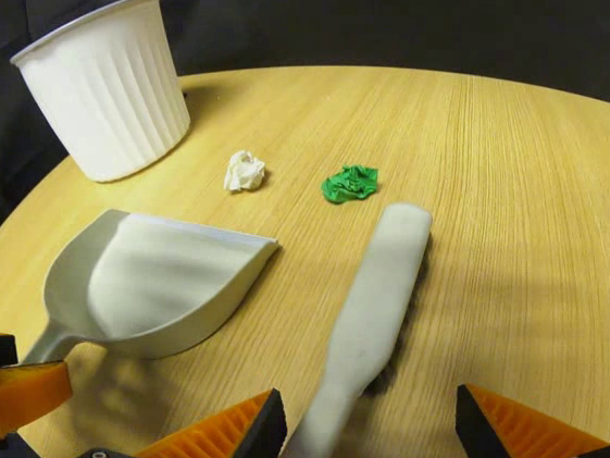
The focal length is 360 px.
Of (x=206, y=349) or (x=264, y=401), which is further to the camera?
(x=206, y=349)

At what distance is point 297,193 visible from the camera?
0.33 meters

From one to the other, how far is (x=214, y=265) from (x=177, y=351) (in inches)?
3.42

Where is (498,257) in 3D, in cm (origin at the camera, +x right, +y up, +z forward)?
(14.1, -2.3, 22.6)

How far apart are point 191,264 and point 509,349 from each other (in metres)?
0.25

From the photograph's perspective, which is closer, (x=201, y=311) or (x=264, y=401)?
(x=264, y=401)

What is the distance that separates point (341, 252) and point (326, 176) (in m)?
0.10

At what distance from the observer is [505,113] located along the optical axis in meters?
0.36

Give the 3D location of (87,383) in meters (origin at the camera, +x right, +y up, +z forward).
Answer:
(-0.191, -0.141, 0.224)

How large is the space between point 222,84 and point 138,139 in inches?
10.20

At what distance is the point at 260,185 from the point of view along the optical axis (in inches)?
13.68

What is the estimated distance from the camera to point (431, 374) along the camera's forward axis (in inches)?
7.11

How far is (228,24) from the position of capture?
516mm

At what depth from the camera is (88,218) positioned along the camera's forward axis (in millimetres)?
390

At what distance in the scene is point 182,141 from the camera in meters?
0.45

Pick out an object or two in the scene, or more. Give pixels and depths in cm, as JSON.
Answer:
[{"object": "broom", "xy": [366, 319], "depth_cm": 18.1}]

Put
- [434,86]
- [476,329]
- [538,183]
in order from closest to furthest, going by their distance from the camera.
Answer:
[476,329]
[538,183]
[434,86]

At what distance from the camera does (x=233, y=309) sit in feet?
0.80
